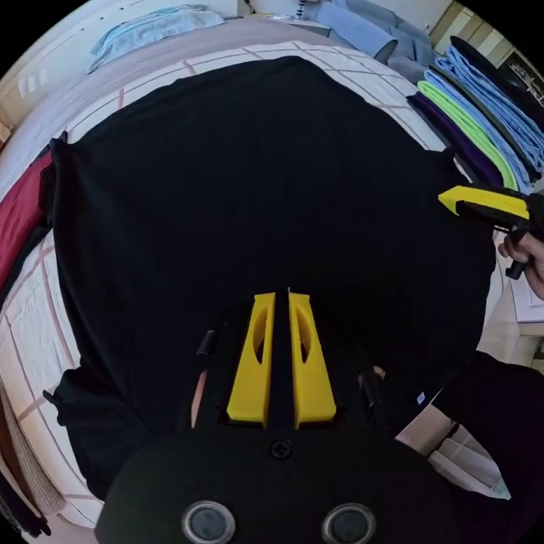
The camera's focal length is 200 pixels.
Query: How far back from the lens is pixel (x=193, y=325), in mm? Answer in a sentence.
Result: Pixel (x=193, y=325) has a depth from the camera of 308mm.
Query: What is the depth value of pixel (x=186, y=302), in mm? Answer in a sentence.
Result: Pixel (x=186, y=302) has a depth from the camera of 314mm.
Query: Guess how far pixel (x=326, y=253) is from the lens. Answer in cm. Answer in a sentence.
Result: In this image, the depth of pixel (x=326, y=253) is roughly 30.9cm.
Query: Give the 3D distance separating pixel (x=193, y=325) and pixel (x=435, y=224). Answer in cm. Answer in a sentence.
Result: The vector from pixel (x=193, y=325) to pixel (x=435, y=224) has a length of 63.1cm.
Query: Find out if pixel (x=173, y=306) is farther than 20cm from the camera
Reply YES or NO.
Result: YES
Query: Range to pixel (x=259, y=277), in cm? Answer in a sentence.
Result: The distance between the lens and pixel (x=259, y=277) is 33.2cm.
